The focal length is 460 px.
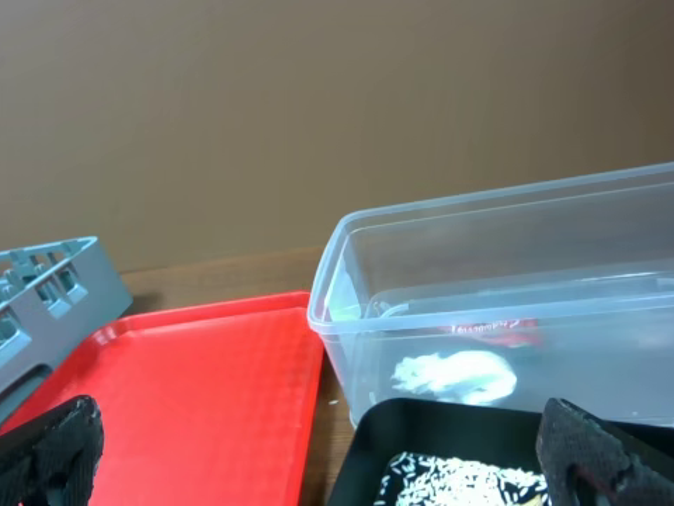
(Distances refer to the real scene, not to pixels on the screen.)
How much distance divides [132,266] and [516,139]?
0.589m

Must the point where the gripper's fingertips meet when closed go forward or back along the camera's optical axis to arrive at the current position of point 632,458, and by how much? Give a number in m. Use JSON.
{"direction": "back", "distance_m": 0.025}

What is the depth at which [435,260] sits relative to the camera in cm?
43.7

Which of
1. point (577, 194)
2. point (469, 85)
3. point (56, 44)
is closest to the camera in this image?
point (577, 194)

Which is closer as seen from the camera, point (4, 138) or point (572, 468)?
point (572, 468)

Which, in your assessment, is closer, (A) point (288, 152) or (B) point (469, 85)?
(B) point (469, 85)

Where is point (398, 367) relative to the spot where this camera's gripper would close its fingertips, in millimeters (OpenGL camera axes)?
(42, -37, -190)

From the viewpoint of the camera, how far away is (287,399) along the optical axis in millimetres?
373

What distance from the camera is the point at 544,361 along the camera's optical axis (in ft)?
0.858

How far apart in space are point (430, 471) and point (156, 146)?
0.535m

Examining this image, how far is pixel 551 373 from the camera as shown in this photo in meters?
0.265

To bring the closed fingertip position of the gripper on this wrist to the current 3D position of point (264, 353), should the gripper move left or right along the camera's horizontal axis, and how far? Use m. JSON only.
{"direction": "left", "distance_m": 0.066}

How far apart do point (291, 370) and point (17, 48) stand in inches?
22.31

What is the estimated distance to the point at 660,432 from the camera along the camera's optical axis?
23.3 cm

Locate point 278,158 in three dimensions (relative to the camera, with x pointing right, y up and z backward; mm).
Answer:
(-78, 126, -603)

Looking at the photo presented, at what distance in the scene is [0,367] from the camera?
42.6cm

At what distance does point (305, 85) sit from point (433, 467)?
444 mm

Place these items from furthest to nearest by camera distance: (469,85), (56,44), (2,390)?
(56,44)
(469,85)
(2,390)

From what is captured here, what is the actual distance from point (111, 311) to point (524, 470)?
502 millimetres

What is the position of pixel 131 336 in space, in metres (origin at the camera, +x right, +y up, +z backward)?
(-0.241, -0.098, -0.524)

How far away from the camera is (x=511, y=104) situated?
0.535 m

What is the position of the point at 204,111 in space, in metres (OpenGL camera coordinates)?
(-0.174, 0.185, -0.588)

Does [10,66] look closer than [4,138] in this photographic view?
Yes

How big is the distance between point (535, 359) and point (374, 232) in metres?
0.196

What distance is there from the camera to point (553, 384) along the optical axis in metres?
0.268

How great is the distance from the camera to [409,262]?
1.446 ft

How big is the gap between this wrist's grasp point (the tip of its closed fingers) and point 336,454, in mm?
248
